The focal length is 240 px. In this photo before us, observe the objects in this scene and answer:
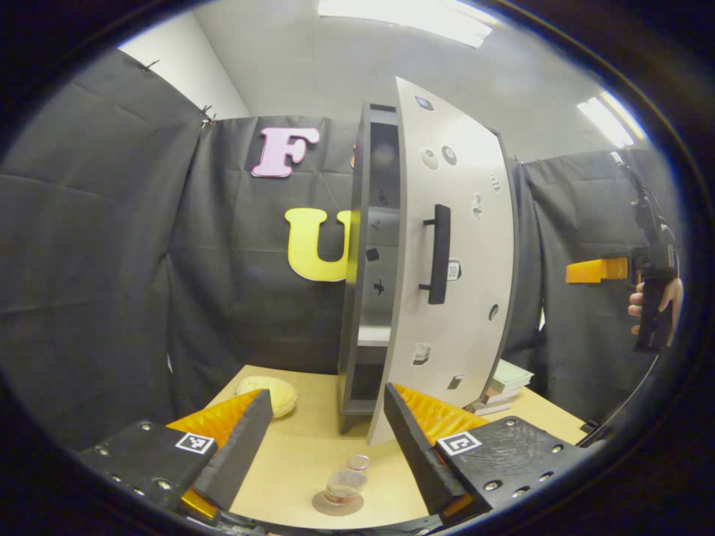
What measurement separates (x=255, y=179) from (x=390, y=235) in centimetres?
64.8

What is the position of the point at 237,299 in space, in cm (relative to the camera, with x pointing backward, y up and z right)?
(-89.0, -15.0, -49.6)

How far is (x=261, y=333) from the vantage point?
896 millimetres

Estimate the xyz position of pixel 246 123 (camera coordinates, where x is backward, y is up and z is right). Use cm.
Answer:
(-89.7, 84.2, -52.9)

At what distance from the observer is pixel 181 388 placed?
2.513ft

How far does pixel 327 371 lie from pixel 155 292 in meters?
0.818

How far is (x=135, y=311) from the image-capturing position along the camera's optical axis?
569mm

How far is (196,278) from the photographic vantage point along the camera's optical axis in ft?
2.768

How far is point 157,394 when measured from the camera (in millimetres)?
580

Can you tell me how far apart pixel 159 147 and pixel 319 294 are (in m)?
1.035

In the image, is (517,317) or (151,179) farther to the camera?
(517,317)

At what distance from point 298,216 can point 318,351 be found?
643mm

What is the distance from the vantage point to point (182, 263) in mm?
825

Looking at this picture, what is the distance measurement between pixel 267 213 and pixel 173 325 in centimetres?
71.8

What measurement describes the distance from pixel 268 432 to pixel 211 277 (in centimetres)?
72.2

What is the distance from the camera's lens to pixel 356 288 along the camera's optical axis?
1.618 feet

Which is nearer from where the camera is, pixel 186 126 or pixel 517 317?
pixel 186 126

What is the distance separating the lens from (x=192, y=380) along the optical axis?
81.5 centimetres

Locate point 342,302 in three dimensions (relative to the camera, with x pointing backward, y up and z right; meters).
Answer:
(-0.948, -0.159, -0.060)

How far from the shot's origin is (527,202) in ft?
3.649
